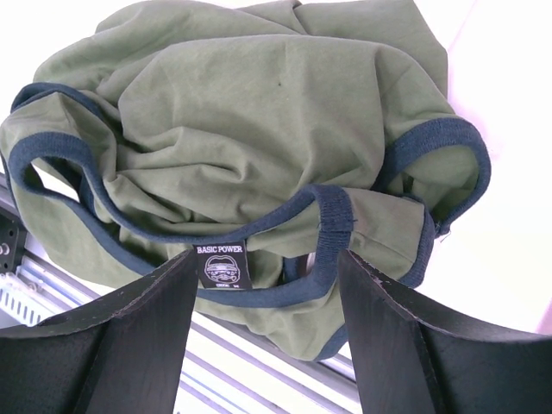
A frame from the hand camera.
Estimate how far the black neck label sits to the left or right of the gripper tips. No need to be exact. 3 cm to the left
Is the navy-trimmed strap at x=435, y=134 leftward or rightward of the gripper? Right
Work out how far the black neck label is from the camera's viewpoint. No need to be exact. 24 cm
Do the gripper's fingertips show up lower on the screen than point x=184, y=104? Yes
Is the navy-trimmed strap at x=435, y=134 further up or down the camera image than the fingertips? Up
